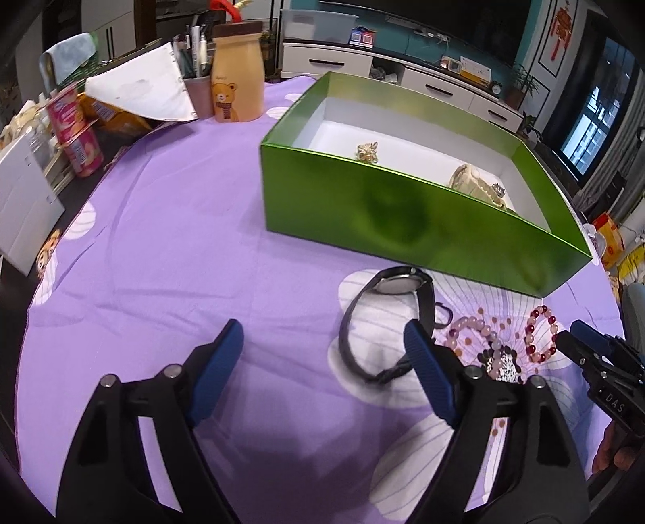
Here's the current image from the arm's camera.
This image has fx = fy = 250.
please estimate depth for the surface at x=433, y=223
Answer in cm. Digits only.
13.9

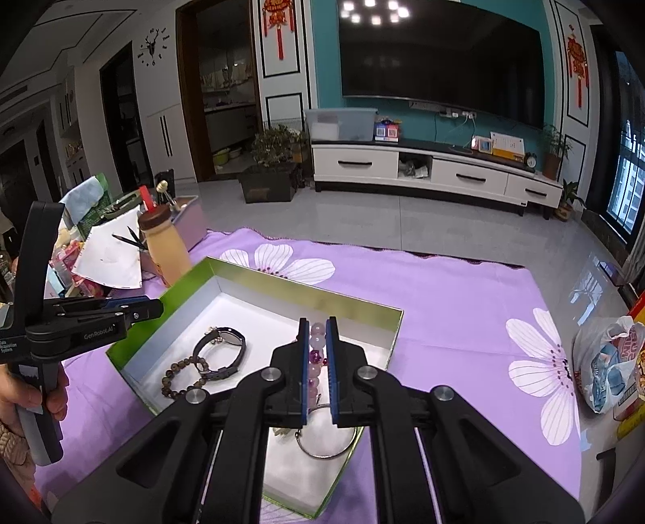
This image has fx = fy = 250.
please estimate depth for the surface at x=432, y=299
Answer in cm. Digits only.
33.8

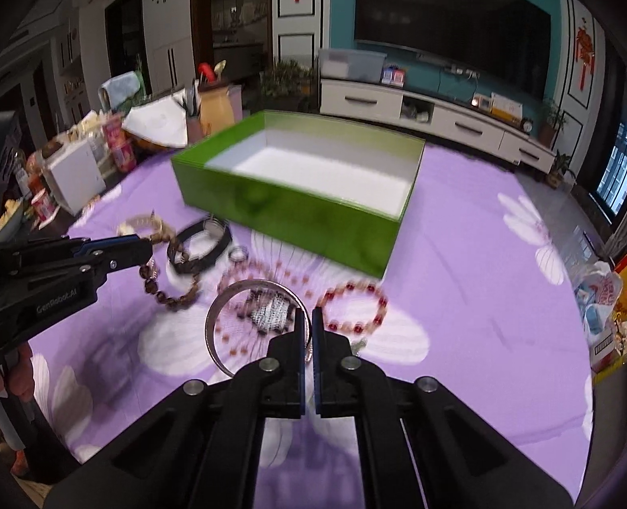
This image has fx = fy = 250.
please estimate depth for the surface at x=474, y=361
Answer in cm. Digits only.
16.8

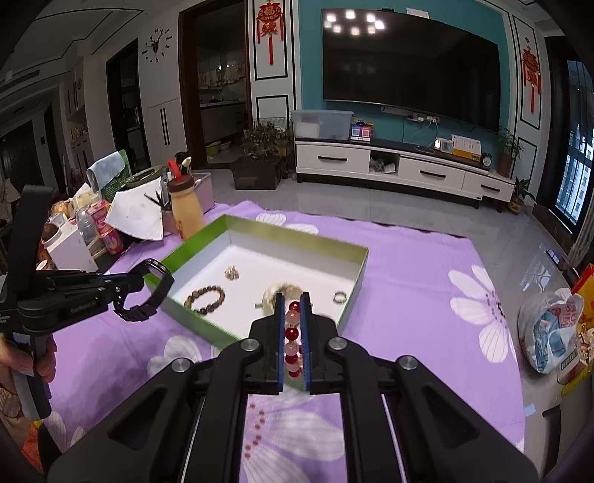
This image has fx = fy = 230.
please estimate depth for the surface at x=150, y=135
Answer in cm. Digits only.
241.7

